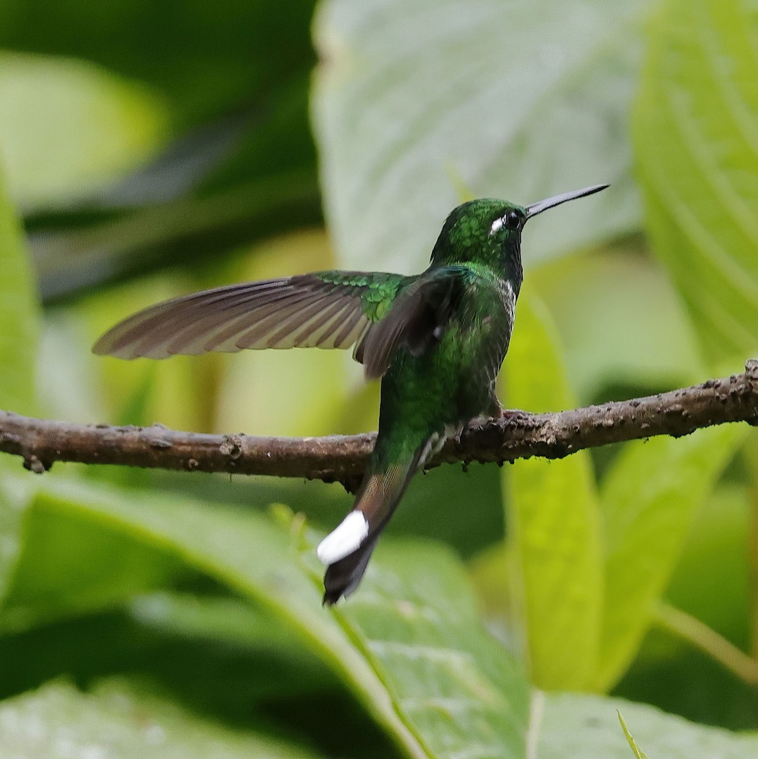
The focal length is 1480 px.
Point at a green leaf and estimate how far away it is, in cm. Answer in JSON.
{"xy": [552, 521], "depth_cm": 33.0}
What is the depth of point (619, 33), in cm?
43.0
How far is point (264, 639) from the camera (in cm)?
39.0
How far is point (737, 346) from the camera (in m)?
0.370
